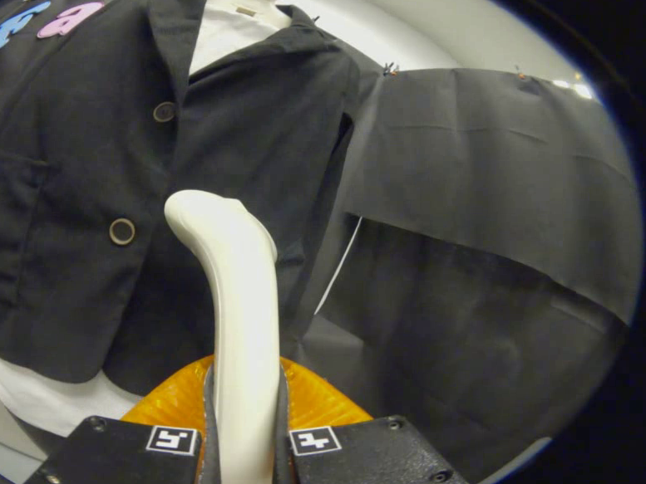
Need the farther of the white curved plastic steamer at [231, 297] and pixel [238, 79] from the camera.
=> pixel [238, 79]
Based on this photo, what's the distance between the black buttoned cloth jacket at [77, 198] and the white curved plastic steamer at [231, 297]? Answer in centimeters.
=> 16.5 cm
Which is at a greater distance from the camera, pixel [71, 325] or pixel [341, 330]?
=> pixel [341, 330]
